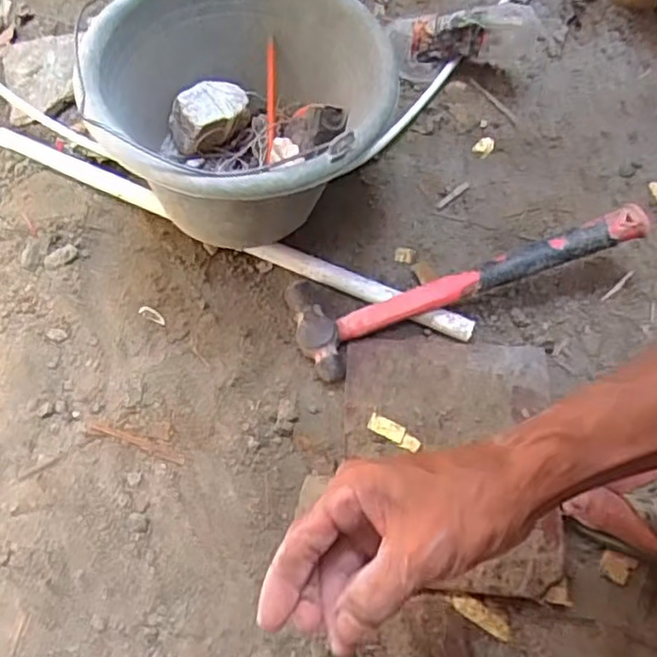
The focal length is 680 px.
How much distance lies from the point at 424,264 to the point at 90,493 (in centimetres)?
36.8

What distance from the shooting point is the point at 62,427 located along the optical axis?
59.9cm

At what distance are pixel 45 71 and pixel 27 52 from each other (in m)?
0.031

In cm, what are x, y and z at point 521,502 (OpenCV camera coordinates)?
(9.6, 8.7, 36.8)

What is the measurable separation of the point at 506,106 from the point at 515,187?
10.1 centimetres

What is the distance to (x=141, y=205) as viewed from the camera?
672mm

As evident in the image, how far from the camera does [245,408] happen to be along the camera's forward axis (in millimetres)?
609

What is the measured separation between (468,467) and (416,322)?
27.3 cm

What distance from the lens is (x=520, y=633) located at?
553 millimetres

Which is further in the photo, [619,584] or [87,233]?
[87,233]

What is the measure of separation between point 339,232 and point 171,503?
0.966 feet

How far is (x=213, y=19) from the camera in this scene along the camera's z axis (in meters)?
0.606

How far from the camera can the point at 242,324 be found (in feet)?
2.105

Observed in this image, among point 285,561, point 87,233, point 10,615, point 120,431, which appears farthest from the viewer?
point 87,233

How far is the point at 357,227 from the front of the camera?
2.211 feet

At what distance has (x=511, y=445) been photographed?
381mm

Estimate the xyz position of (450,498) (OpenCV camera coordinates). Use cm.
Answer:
(6.1, 8.6, 36.7)

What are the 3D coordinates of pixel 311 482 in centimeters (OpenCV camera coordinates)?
(-1.6, 12.5, 57.3)

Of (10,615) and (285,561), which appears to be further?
(10,615)

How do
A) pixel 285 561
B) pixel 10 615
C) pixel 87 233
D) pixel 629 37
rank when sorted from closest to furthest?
1. pixel 285 561
2. pixel 10 615
3. pixel 87 233
4. pixel 629 37

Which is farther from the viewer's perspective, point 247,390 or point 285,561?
point 247,390

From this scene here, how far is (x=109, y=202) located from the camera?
0.672 metres

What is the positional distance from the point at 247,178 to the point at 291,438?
0.234 metres
